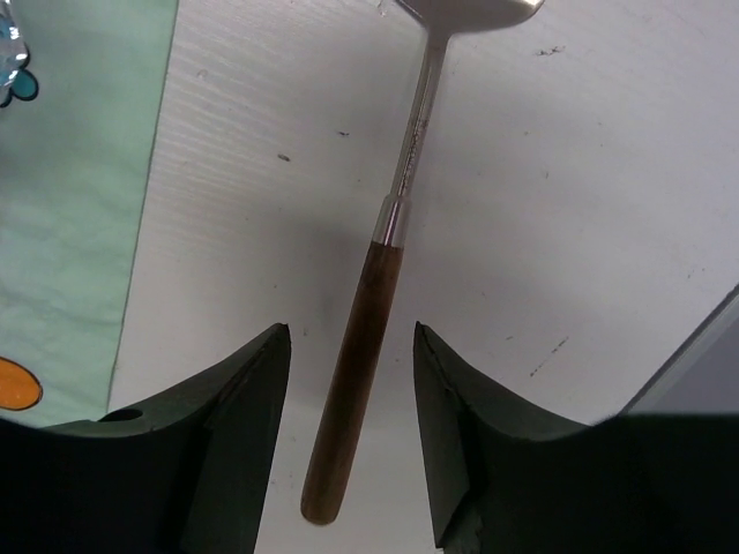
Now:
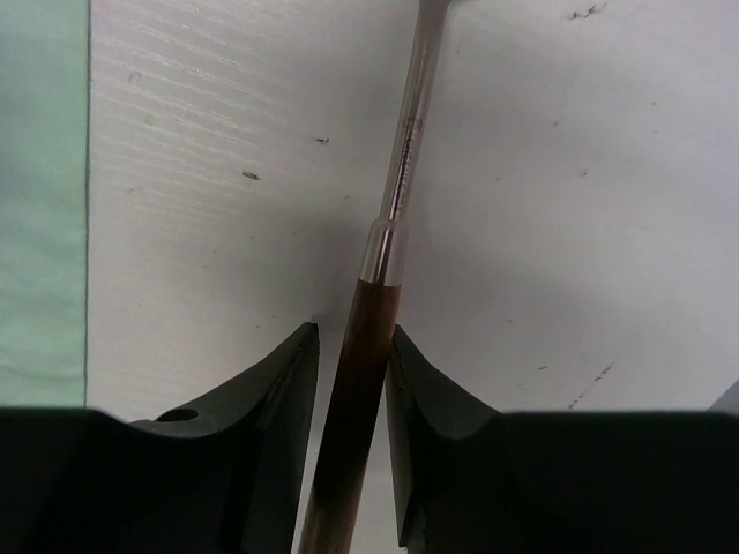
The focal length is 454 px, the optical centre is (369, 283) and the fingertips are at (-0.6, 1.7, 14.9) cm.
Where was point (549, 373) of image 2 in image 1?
[514, 343]
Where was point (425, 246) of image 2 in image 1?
[420, 226]
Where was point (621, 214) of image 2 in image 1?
[575, 210]
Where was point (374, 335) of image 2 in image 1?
[381, 286]
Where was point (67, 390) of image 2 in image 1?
[105, 333]
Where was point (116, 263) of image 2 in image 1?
[164, 224]
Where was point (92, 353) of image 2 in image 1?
[132, 302]
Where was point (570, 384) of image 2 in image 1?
[532, 354]
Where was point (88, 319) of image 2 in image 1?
[133, 270]
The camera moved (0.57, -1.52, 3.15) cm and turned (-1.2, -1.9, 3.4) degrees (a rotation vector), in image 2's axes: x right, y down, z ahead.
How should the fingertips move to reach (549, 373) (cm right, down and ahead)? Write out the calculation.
Same point in image 1: (514, 343)
Lens distortion: small
With the camera's turn undone = (514, 343) rotated by (1.2, 1.9, -3.4) degrees = (533, 325)
Shift in y = 325 - 373 = -48 px
Pixels from centre = 325 - 283 = 42 px
Depth = (focal length * move down - pixels from centre * move ahead) / shift = (454 * (-1.52) - 42 * 3.15) / (-48) = (-690.08 - 132.3) / (-48) = -822.38 / (-48) = 17.1 cm
Right of the camera = (x - centre x) * depth / focal length = (549 - 369) * 17.1 / 454 = 6.8 cm
Down from the camera = (y - centre y) * depth / focal length = (373 - 283) * 17.1 / 454 = 3.4 cm
From the fingertips = (right, down, depth) - fingertips = (6.8, 3.4, 17.1) - (-0.6, 1.7, 14.9) = (7.4, 1.7, 2.2) cm
Between the fingers? no
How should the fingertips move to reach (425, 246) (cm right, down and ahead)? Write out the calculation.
Same point in image 1: (420, 226)
Lens distortion: small
With the camera's turn undone = (420, 226) rotated by (1.2, 1.9, -3.4) degrees = (432, 213)
Shift in y = 213 - 246 = -33 px
Pixels from centre = 213 - 283 = -70 px
Depth = (focal length * move down - pixels from centre * move ahead) / shift = (454 * (-1.52) - (-70) * 3.15) / (-33) = (-690.08 - (-220.5)) / (-33) = -469.58 / (-33) = 14.2 cm
Right of the camera = (x - centre x) * depth / focal length = (425 - 369) * 14.2 / 454 = 1.8 cm
Down from the camera = (y - centre y) * depth / focal length = (246 - 283) * 14.2 / 454 = -1.2 cm
From the fingertips = (right, down, depth) - fingertips = (1.8, -1.2, 14.2) - (-0.6, 1.7, 14.9) = (2.4, -2.9, -0.7) cm
Between the fingers? no
